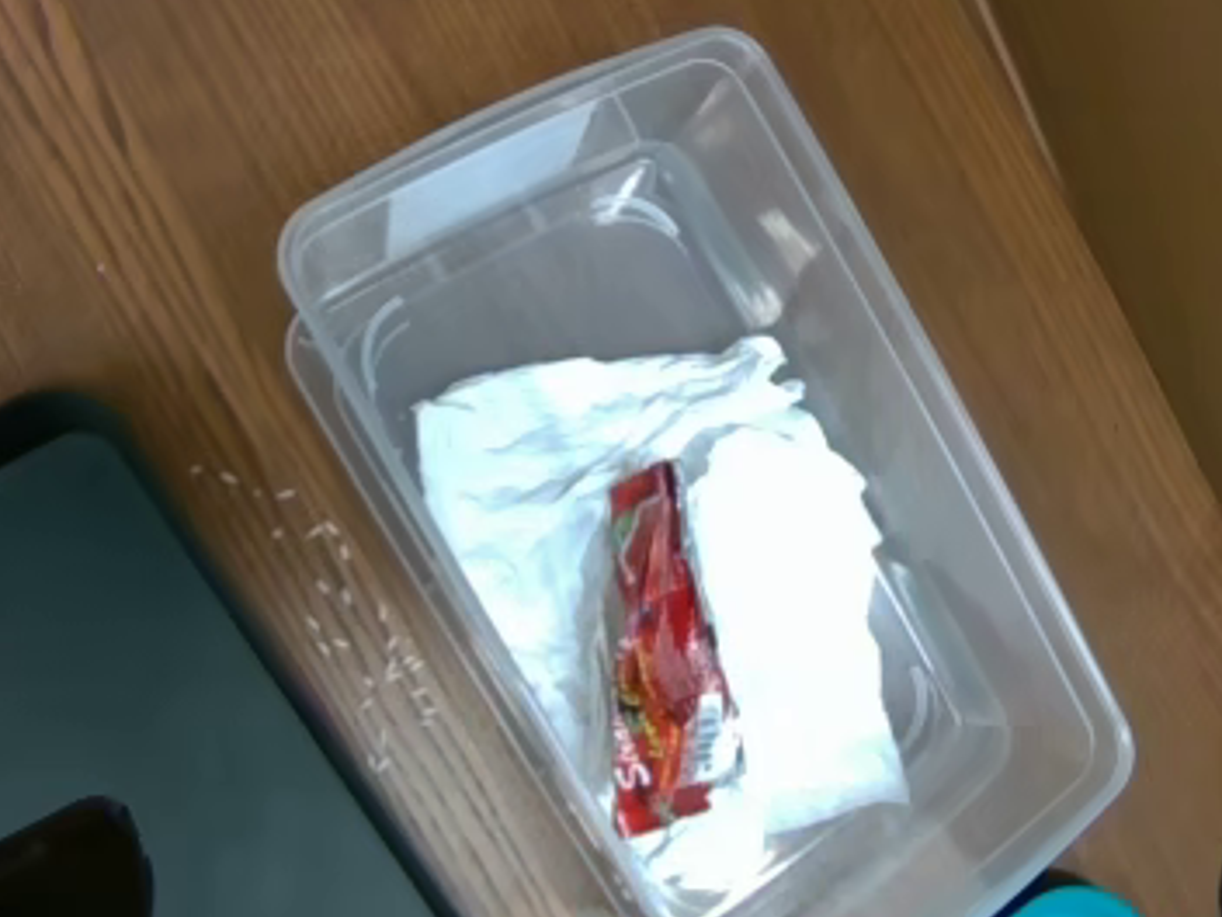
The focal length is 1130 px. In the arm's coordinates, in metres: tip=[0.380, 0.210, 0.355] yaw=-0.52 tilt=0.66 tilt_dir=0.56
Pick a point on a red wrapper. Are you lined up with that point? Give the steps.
Red wrapper: pixel (675, 727)
Spot straight below the gripper: (360, 653)
Offset right in the image ≈ 0.107 m
Offset up in the image ≈ -0.024 m
Image right, in the arm's axes = (cos(yaw), sin(yaw)) = (cos(-0.52), sin(-0.52)) = (0.868, -0.497)
Image up, in the arm's axes = (-sin(yaw), cos(yaw)) = (0.497, 0.868)
Move = offset right × image right + offset up × image up = 0.107 × (0.868, -0.497) + (-0.024) × (0.497, 0.868) = (0.081, -0.074) m
Target = tip + move = (0.380, 0.210) + (0.081, -0.074) = (0.461, 0.136) m
Distance to move = √(0.081² + (-0.074)²) = 0.110 m
Lined up (within 0.02 m)? 0.110 ≥ 0.02, so no
